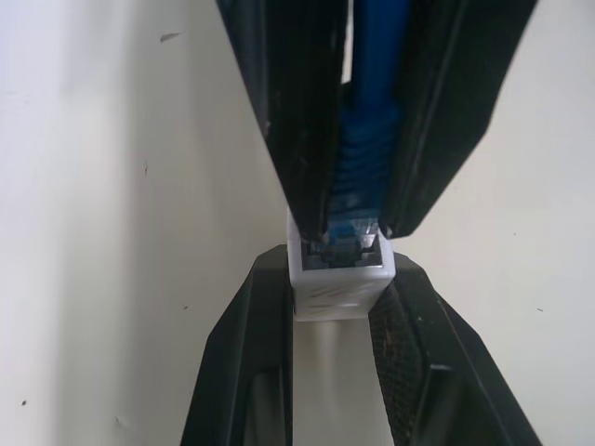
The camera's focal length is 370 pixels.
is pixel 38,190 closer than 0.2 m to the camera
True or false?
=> true
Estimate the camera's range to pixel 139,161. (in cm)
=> 11.0 cm, roughly.
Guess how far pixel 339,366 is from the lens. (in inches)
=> 3.7 in or so.
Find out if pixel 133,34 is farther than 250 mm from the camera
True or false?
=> false
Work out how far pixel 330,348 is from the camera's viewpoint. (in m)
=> Close to 0.094 m.
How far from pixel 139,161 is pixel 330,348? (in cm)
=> ~7.8 cm
